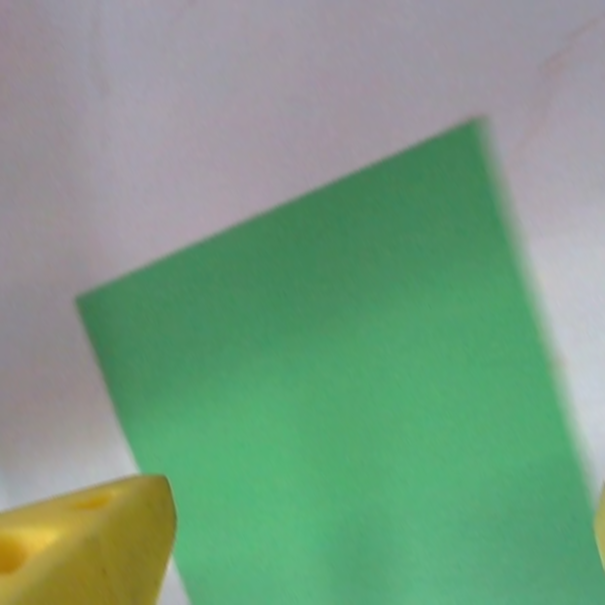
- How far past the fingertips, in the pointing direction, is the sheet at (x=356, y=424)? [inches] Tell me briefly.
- Something like 3.0 in.
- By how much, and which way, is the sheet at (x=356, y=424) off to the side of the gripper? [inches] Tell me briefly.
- Estimate: 0.4 in left.
